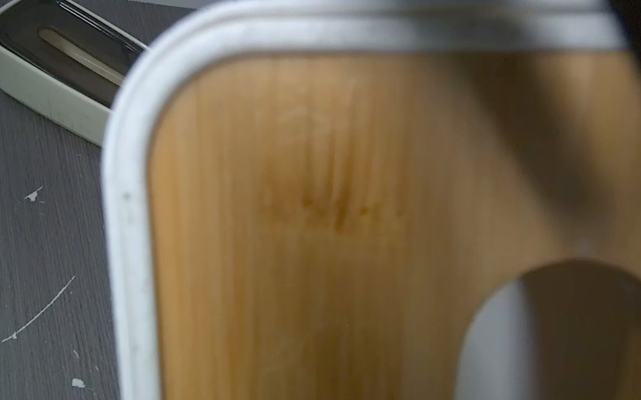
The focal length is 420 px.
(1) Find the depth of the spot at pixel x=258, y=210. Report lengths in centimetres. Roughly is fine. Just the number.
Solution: 5
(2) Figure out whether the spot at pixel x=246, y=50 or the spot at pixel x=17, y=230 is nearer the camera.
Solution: spot at pixel x=246, y=50
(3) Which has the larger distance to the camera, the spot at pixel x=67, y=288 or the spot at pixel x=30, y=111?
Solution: spot at pixel x=30, y=111
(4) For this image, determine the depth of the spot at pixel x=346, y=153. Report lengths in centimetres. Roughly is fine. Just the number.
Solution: 5
